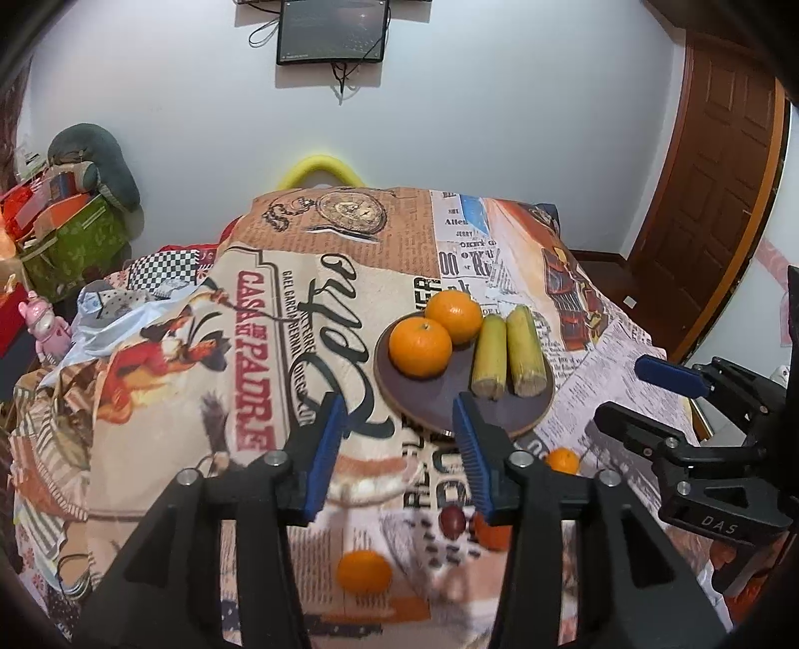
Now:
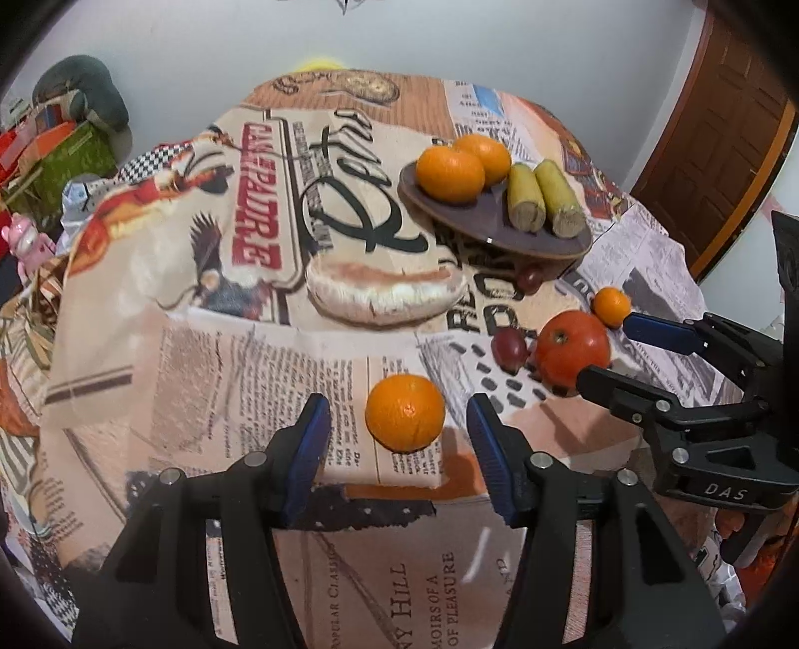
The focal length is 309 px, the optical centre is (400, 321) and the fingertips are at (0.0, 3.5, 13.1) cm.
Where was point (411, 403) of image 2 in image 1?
[369, 567]
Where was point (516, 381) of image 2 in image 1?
[454, 545]
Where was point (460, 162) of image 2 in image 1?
[426, 342]
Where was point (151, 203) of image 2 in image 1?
[163, 376]
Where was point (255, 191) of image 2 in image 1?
[250, 371]
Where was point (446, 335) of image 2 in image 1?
[402, 513]
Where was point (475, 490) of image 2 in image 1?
[417, 617]
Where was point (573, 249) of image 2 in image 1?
[529, 420]
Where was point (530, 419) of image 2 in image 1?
[463, 572]
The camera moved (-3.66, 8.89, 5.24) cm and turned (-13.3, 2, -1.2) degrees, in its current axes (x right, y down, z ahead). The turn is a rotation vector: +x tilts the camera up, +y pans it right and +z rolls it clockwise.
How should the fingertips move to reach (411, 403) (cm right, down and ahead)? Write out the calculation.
Same point in image 1: (369, 567)
Lens distortion: too large to triangulate
Depth ≈ 13.0 cm
Right of the camera = (x - centre x) · depth / focal length = (411 - 400) · 13.0 / 309 = 0.5 cm
Down from the camera = (y - centre y) · depth / focal length = (403 - 321) · 13.0 / 309 = 3.4 cm
Offset = (right, down, depth) - fingertips = (0.5, 3.4, 13.0) - (0.0, 3.5, 13.1) = (0.5, -0.1, -0.1) cm
Would closing now pinch that exact spot? yes
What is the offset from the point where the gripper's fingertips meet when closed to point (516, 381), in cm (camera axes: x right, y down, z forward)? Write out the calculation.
Same point in image 1: (454, 545)
Lens distortion: large, but it has little effect on this depth
With the camera's turn undone = (454, 545) rotated by (13.3, -2, 1.2) degrees = (434, 450)
Shift in x = 434 - 516 = -82 px
Pixels from centre = 434 - 400 = 34 px
Depth = (focal length · move right - pixels from centre · move ahead) / shift = (309 · (-3.66) - 34 · 5.24) / (-82) = (-1130.94 - 178.16) / (-82) = -1309.1 / (-82) = 16.0 cm
Right of the camera ≈ 6.4 cm
Down from the camera ≈ 3.3 cm
Offset = (right, down, depth) - fingertips = (6.4, 3.3, 16.0) - (0.0, 3.5, 13.1) = (6.4, -0.2, 2.9) cm
Would closing now pinch that exact spot? no
